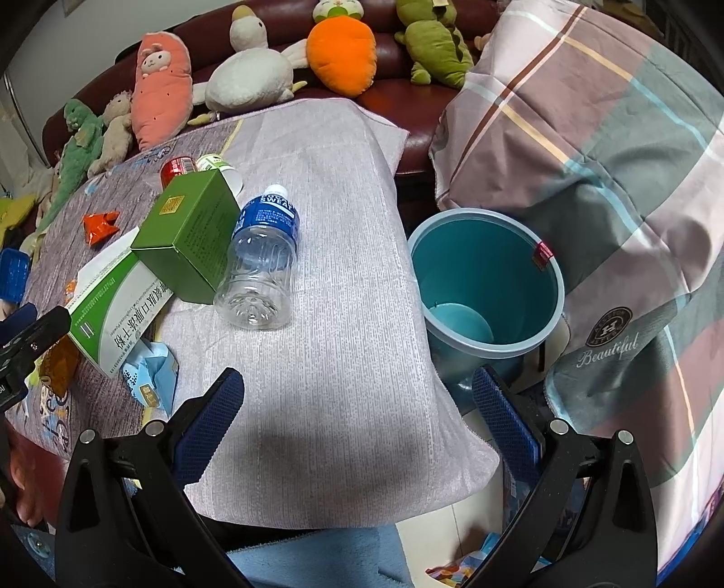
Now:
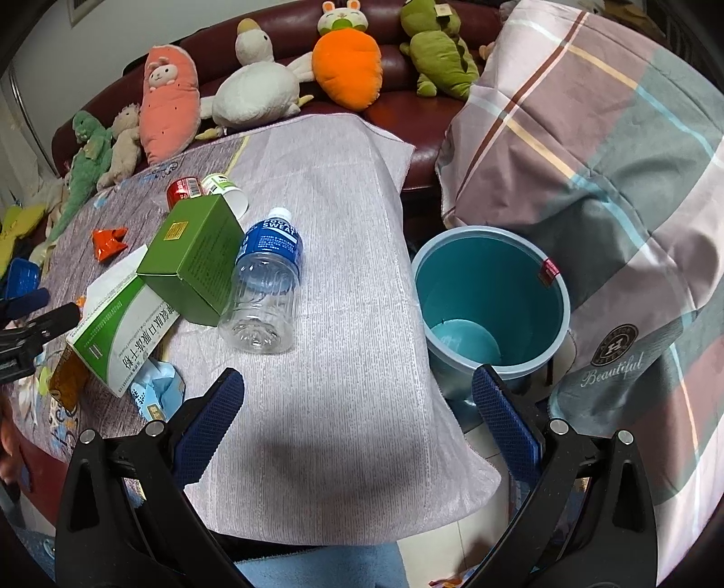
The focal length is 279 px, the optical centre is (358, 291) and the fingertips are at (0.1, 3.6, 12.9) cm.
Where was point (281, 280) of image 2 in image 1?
[278, 256]
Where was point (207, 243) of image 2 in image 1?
[203, 217]
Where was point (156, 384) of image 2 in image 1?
[149, 363]
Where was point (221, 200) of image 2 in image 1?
[218, 175]
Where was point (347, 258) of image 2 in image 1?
[344, 234]
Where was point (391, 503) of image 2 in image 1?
[394, 481]
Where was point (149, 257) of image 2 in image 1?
[144, 231]
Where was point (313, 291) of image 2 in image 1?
[310, 267]
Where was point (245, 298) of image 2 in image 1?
[242, 271]
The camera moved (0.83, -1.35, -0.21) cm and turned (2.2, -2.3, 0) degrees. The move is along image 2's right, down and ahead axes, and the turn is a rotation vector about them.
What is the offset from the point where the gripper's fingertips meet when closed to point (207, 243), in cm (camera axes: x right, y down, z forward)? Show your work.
In image 1: (203, 217)
Lens distortion: too large to triangulate
Depth by eye ≈ 21.5 cm
Right of the camera ≈ -13.2 cm
Down from the camera ≈ -4.3 cm
Offset = (right, down, depth) - fingertips = (-13.2, -4.3, 21.5) - (0.1, 3.6, 12.9) = (-13.3, -7.9, 8.6) cm
Would the fingertips close on that exact spot? no
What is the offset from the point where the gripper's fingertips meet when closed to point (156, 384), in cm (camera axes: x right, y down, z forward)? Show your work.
In image 1: (149, 363)
Lens distortion: too large to triangulate
Depth by eye ≈ 17.8 cm
Right of the camera ≈ -16.9 cm
Down from the camera ≈ 7.8 cm
Offset = (right, down, depth) - fingertips = (-16.9, 7.8, 17.8) - (0.1, 3.6, 12.9) = (-17.0, 4.2, 4.9) cm
Would the fingertips close on that exact spot? no
